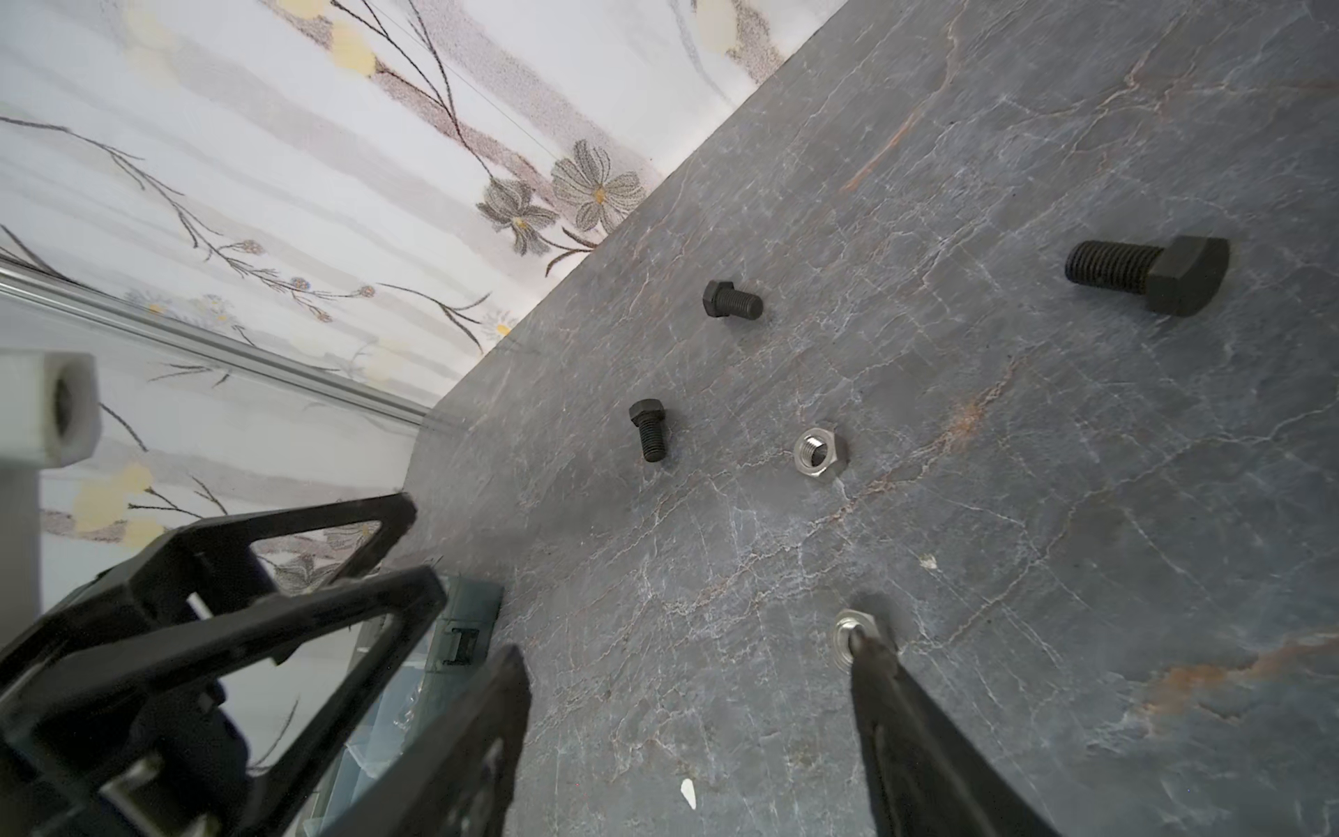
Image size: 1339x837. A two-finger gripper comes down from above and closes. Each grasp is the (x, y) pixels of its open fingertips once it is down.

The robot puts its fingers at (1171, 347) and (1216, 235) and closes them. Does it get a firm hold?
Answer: Yes

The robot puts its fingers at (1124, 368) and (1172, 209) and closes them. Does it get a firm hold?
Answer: Yes

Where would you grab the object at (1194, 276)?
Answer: [[1107, 346], [1160, 229]]

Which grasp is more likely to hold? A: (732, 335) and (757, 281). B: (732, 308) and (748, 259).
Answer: A

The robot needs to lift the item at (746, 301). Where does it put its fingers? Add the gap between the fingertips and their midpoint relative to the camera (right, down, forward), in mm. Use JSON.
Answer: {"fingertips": [[726, 335], [753, 277]], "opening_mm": 42, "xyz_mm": [37, -62, 328]}

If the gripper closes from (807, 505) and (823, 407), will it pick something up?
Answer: Yes

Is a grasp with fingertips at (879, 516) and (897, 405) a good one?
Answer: No

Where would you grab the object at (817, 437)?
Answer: [[822, 419], [826, 494]]

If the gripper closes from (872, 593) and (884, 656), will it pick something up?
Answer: Yes

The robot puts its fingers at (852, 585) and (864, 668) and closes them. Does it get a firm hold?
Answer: Yes

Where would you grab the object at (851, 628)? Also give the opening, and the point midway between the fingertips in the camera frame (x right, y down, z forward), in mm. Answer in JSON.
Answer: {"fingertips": [[858, 585], [860, 665]], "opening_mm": 30, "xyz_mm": [75, 90, 206]}

